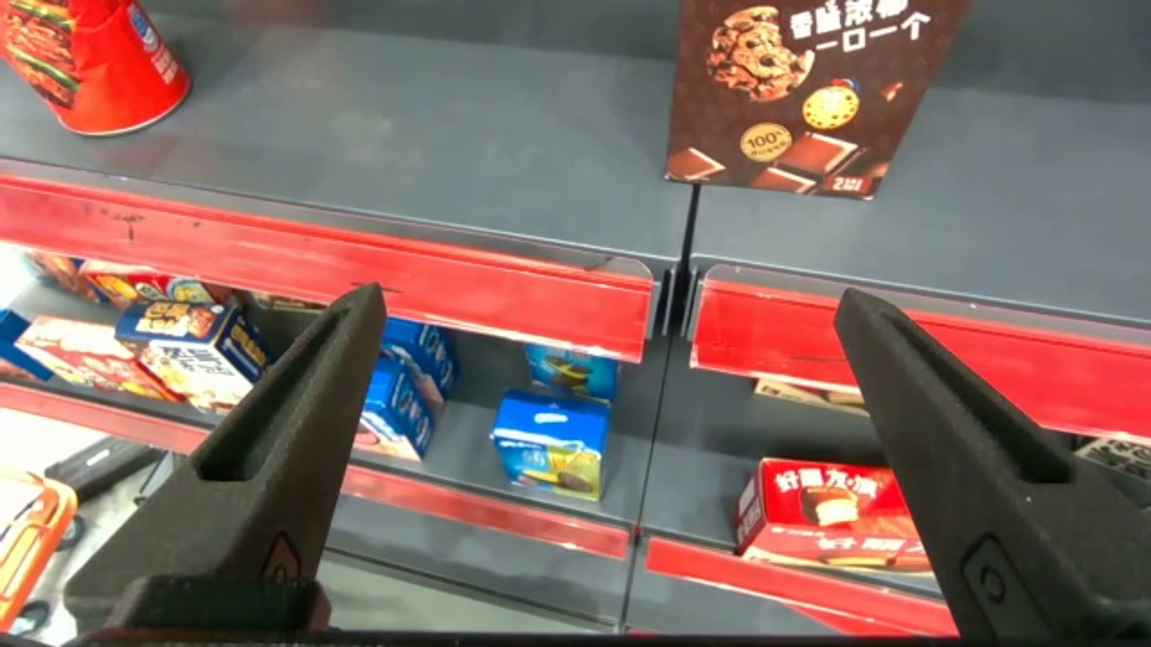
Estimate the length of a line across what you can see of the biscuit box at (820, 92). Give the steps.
True size ≈ 9.1 cm
Edges: (672, 82), (922, 100)
Size in the image = √((922 − 672)² + (100 − 82)²) = 251 px
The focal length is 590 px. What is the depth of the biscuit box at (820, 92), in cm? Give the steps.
Distance from the camera = focal length × true size / size in the image = 590 × 9.1 / 251 = 21.4 cm
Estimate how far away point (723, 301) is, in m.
0.240
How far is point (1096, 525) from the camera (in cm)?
6.9
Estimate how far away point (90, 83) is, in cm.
29.2
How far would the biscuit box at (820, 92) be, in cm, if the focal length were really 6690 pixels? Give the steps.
Distance from the camera = focal length × true size / size in the image = 6690 × 9.1 / 251 = 242.5 cm
